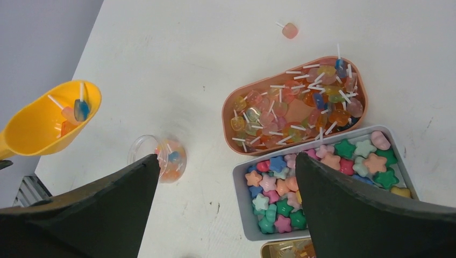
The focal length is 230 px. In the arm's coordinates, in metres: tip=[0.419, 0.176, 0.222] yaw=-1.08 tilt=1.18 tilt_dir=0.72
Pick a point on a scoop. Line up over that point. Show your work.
Scoop: pixel (30, 138)
Where the gripper would land: (298, 173)
Offset right in the picture ≈ -0.239 m
Offset up in the picture ≈ 0.034 m
Picture right, in the arm's axes = (cos(yaw), sin(yaw)) = (cos(-1.08), sin(-1.08)) = (0.471, -0.882)
Picture up, in the arm's axes = (-sin(yaw), cos(yaw)) = (0.882, 0.471)
Move = offset right × picture right + offset up × picture up = -0.239 × (0.471, -0.882) + 0.034 × (0.882, 0.471) = (-0.083, 0.227) m
Goal = tip + move = (0.419, 0.176) + (-0.083, 0.227) = (0.336, 0.403) m
Length of the move = √((-0.083)² + 0.227²) = 0.242 m
Lined up already (within 0.02 m)? 0.242 ≥ 0.02, so no
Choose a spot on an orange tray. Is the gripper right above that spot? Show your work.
Orange tray: pixel (260, 86)
Where the gripper would land: (298, 173)
Offset right in the picture ≈ -0.039 m
Offset up in the picture ≈ 0.125 m
Picture right, in the arm's axes = (cos(yaw), sin(yaw)) = (cos(-1.08), sin(-1.08)) = (0.471, -0.882)
Picture up, in the arm's axes = (-sin(yaw), cos(yaw)) = (0.882, 0.471)
Move = offset right × picture right + offset up × picture up = -0.039 × (0.471, -0.882) + 0.125 × (0.882, 0.471) = (0.092, 0.093) m
Goal = tip + move = (0.419, 0.176) + (0.092, 0.093) = (0.511, 0.269) m
Length of the move = √(0.092² + 0.093²) = 0.131 m
Lined up (within 0.02 m)? 0.131 ≥ 0.02, so no
